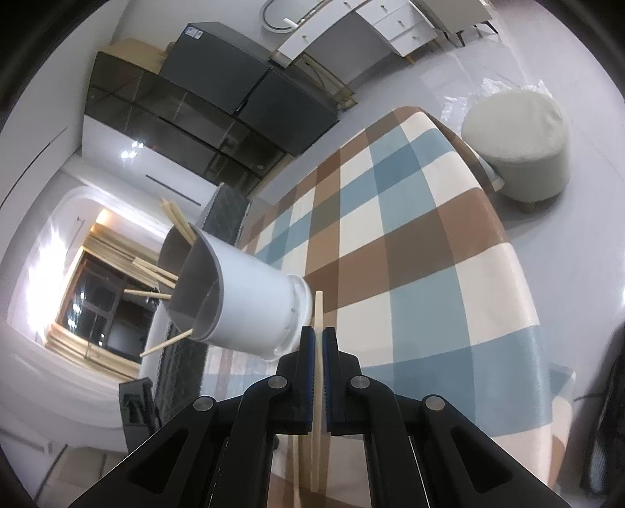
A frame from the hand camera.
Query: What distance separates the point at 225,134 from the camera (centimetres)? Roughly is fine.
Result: 168 centimetres
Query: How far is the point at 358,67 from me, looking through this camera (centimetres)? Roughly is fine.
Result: 148 centimetres
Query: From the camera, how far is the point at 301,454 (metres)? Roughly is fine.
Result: 0.18 metres
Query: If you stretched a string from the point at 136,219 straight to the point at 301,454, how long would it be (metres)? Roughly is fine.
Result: 3.09 metres
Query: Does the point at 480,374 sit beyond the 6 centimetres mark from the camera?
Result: Yes
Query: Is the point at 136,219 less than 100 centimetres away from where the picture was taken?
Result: No
